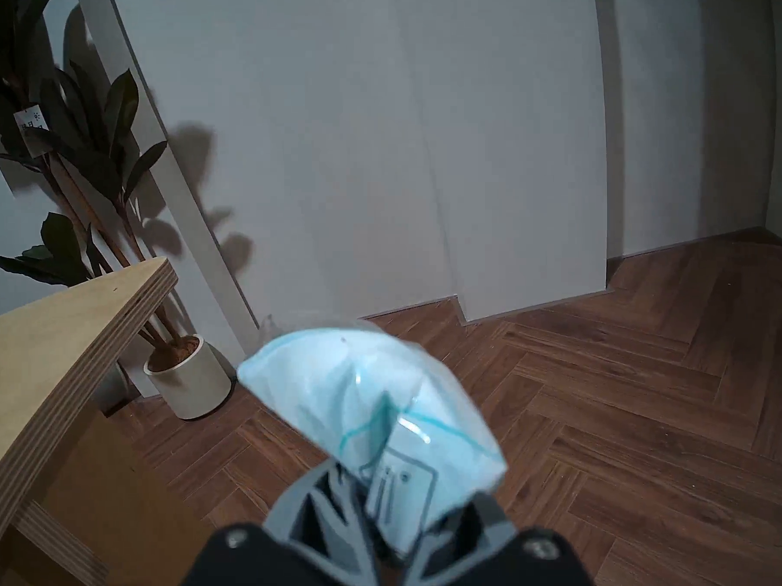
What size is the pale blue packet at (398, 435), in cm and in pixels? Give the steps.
Real size ≈ 5.9 cm
Edges: (302, 330), (462, 505)
Apparent size = √((462 − 302)² + (505 − 330)²) = 237 px
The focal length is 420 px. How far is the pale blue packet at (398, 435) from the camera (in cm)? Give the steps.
Depth = focal length × real size / apparent size = 420 × 5.9 / 237 = 10.5 cm
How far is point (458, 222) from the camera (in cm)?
125.8
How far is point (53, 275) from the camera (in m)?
1.04
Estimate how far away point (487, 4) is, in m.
0.94
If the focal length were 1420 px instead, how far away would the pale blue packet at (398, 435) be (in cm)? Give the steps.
Depth = focal length × real size / apparent size = 1420 × 5.9 / 237 = 35.4 cm
